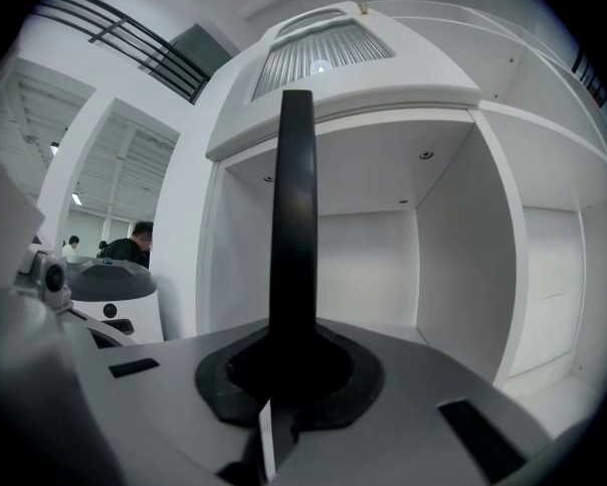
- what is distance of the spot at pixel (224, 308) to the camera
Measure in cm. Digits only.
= 16
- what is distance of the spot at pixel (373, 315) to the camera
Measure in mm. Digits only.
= 278
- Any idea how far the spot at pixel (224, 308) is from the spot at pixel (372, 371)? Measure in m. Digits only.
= 0.17
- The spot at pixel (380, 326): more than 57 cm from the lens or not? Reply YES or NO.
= NO
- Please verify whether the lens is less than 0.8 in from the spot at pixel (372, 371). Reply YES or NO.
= NO
